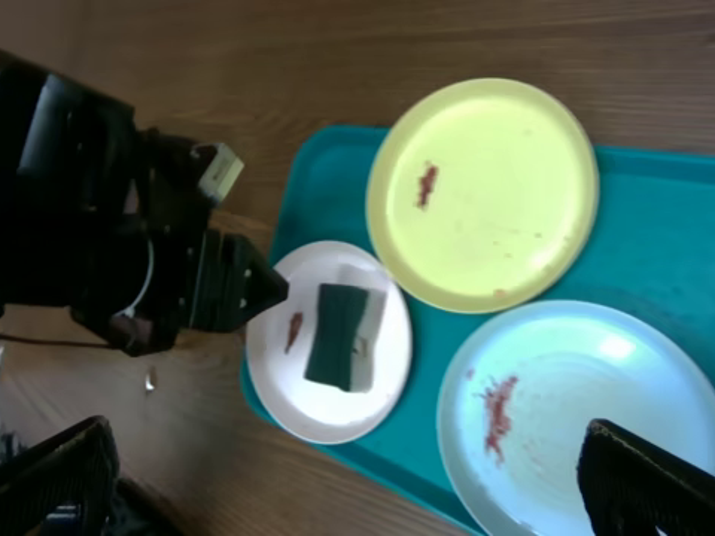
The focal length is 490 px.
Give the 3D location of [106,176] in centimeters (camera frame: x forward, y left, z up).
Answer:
(25.6, 13.5, 4.9)

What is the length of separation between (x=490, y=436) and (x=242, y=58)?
51.9cm

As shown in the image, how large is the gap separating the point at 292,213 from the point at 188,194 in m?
0.201

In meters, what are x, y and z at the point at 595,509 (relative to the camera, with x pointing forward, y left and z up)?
(0.090, -0.044, -0.045)

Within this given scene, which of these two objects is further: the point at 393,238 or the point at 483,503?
the point at 393,238

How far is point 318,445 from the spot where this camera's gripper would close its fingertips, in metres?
0.387

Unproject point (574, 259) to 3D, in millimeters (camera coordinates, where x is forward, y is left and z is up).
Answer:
(355, -158, 6)

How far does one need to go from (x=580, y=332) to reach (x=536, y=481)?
11.4 cm

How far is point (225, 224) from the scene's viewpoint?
573 mm

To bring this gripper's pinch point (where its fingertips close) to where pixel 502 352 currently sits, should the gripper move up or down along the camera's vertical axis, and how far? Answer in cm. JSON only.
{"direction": "down", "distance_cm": 3.1}

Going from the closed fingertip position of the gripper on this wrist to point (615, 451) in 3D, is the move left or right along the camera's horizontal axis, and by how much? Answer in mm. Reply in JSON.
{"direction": "right", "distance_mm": 47}

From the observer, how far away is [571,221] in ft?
1.148

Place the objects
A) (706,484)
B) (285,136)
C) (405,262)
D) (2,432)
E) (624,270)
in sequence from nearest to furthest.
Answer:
(706,484)
(624,270)
(405,262)
(285,136)
(2,432)

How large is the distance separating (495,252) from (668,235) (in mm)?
118

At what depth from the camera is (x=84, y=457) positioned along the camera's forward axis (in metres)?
0.083

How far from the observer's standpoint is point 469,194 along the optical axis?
0.408 m

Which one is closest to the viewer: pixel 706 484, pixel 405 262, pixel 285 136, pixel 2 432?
pixel 706 484

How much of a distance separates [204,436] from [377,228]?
314 mm

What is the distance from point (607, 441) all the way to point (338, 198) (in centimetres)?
41.9

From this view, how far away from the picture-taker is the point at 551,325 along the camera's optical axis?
359 millimetres

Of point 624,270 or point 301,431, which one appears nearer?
point 624,270

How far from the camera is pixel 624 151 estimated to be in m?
0.350

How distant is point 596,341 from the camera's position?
344 millimetres

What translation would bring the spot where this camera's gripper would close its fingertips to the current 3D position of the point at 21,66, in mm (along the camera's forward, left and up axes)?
(117, 149, 126)

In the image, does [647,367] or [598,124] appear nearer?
[647,367]

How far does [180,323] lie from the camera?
30.3cm

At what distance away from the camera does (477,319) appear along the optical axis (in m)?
0.397
